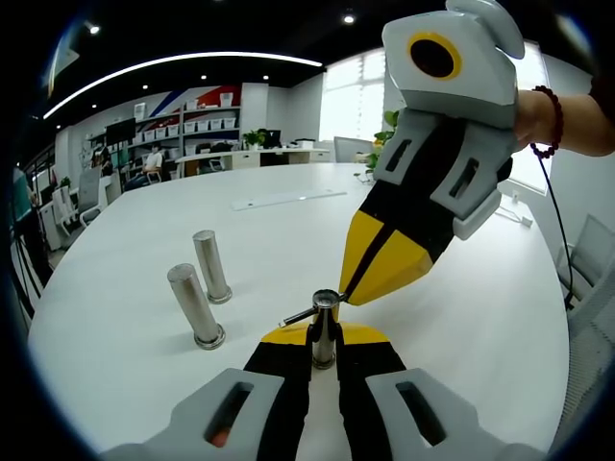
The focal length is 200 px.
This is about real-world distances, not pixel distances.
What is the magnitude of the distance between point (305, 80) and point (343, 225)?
5.764m

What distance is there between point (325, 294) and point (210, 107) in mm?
5694

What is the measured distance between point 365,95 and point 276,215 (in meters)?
3.630

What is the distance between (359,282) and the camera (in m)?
0.101

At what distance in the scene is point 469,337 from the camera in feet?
0.421

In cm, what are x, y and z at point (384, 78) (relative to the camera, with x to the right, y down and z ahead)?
(102.4, -244.5, 238.7)

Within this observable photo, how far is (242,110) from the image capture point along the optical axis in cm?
444.4

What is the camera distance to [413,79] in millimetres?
79

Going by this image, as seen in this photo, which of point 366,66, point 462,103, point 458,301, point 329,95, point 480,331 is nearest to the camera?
point 462,103

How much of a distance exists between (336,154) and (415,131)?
5.314ft

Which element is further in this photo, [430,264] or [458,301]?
[458,301]

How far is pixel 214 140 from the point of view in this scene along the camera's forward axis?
4313 millimetres

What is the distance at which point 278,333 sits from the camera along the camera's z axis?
0.292 feet

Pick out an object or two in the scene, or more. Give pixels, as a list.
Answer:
- cotter pin [298, 316]

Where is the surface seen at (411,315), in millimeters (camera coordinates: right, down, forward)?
(84, 74, 161)

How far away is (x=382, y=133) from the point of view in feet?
2.421

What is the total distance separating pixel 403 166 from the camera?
10.5cm

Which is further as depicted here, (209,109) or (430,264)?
(209,109)
